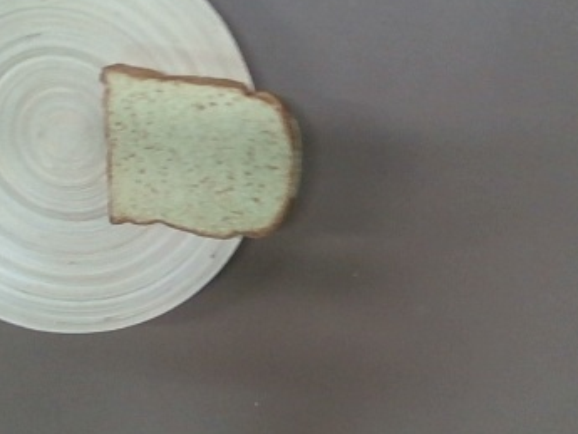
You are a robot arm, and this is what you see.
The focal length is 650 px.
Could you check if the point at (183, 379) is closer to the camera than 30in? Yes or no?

yes

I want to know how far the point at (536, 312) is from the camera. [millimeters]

533mm

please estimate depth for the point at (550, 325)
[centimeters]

53.7cm

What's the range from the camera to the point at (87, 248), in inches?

20.2in

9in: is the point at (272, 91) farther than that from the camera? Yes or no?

yes

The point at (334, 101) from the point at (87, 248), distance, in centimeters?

22.4cm

